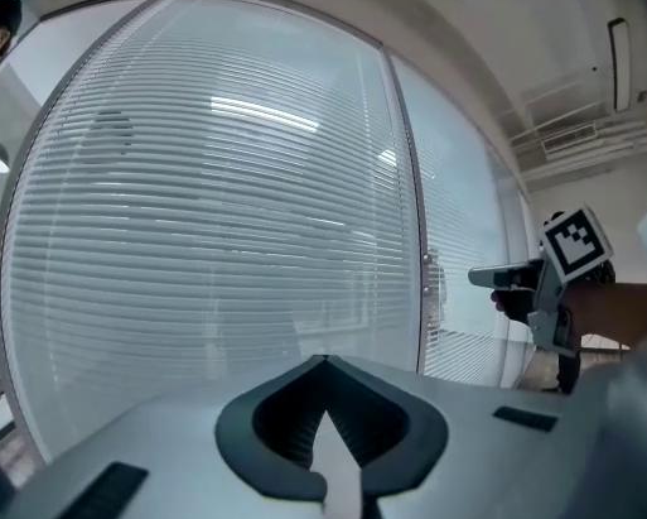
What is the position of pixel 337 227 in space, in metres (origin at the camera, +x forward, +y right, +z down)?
(0.432, 0.032, -0.073)

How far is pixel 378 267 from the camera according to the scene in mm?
470

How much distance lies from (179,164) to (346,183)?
0.37 meters

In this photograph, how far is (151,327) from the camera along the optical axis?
258 mm

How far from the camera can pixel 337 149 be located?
0.46m

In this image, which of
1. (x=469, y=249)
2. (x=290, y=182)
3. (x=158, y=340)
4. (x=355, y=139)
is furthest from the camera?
(x=469, y=249)

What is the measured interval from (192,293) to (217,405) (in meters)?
0.23

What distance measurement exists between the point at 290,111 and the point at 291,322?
0.50 meters

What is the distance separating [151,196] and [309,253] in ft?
1.09

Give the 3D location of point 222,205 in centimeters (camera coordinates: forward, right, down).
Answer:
(33.4, -19.2, -10.5)

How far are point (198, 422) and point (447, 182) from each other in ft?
3.45

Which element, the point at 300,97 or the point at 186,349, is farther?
the point at 300,97

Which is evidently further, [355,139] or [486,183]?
[486,183]

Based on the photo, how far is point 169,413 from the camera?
24.1 cm

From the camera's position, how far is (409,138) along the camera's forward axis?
0.59 meters

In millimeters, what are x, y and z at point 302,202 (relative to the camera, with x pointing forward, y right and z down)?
(403, -46, -124)

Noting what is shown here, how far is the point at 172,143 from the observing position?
295 millimetres

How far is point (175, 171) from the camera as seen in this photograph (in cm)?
29.9

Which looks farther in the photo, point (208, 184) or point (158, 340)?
point (208, 184)

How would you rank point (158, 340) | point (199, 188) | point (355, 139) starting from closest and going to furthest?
point (158, 340)
point (199, 188)
point (355, 139)

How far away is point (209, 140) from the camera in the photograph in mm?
329

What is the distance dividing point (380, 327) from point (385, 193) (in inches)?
14.28

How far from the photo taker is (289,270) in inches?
14.81
